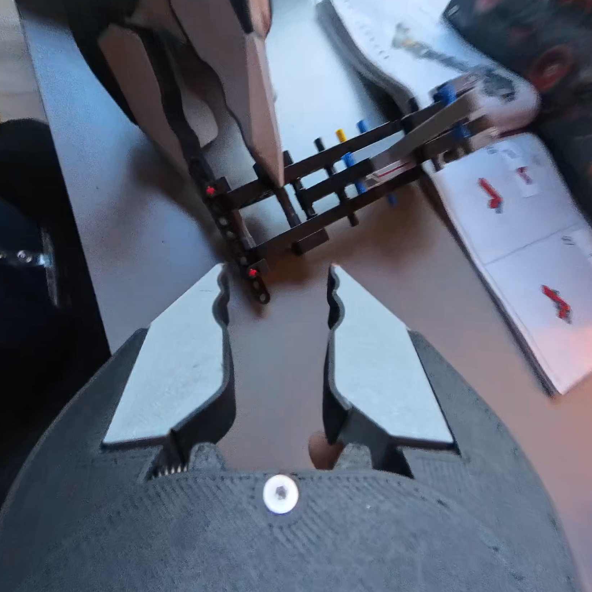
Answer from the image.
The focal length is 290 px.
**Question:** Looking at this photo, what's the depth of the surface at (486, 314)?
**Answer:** 21.4 cm

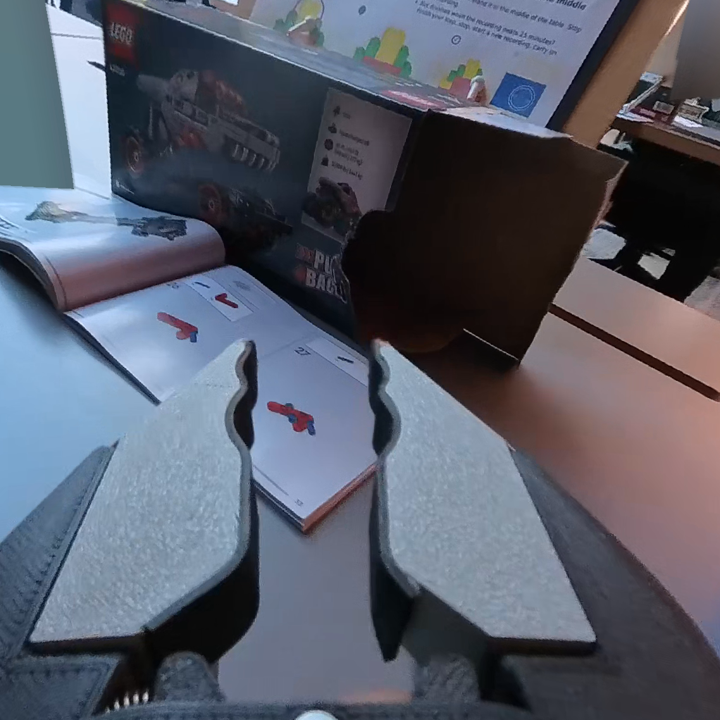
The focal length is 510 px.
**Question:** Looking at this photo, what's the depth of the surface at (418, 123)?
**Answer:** 27.2 cm

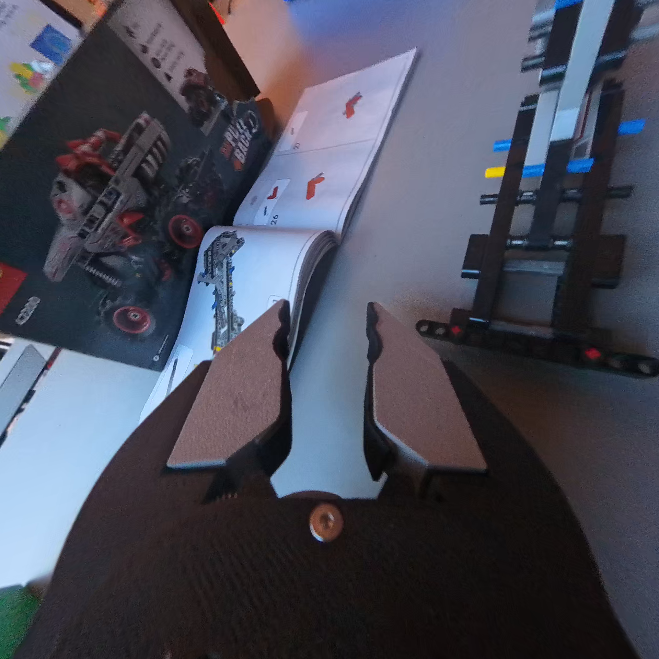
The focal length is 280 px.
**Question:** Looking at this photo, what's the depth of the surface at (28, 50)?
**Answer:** 25.4 cm

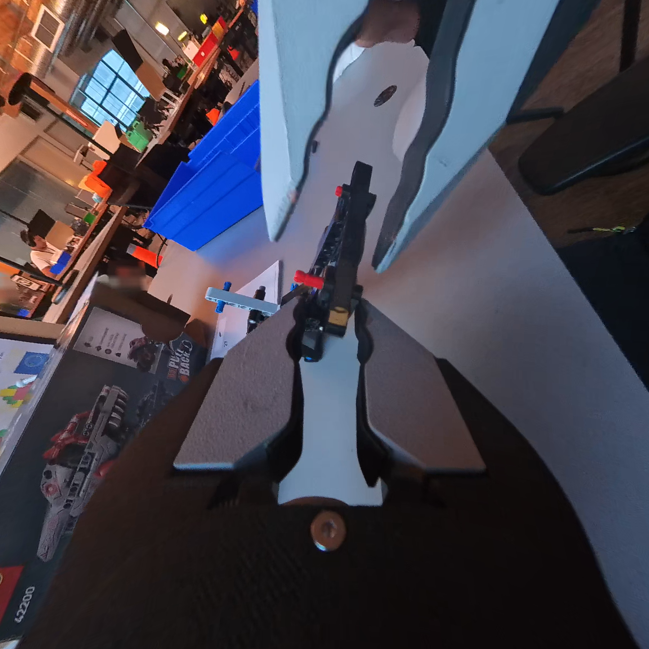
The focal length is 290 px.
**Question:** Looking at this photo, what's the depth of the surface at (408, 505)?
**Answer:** 5.6 cm

